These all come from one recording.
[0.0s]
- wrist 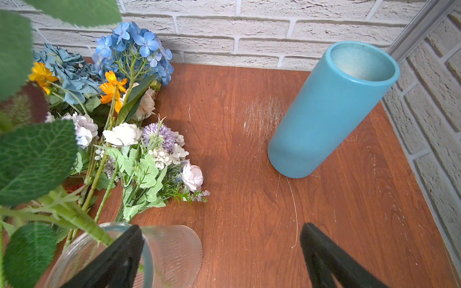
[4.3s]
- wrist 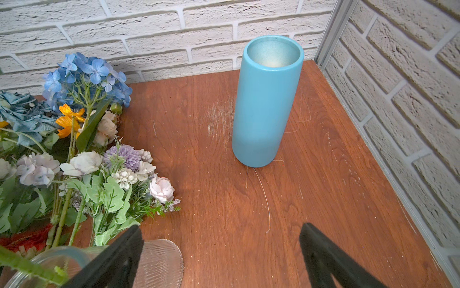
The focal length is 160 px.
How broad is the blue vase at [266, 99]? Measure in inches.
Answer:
approx. 3.1 inches
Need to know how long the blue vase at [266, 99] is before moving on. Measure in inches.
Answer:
approx. 8.6 inches
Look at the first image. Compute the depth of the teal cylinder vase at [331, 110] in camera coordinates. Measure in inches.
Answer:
approx. 7.2 inches
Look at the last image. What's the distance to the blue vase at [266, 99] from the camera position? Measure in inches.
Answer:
approx. 8.0 inches
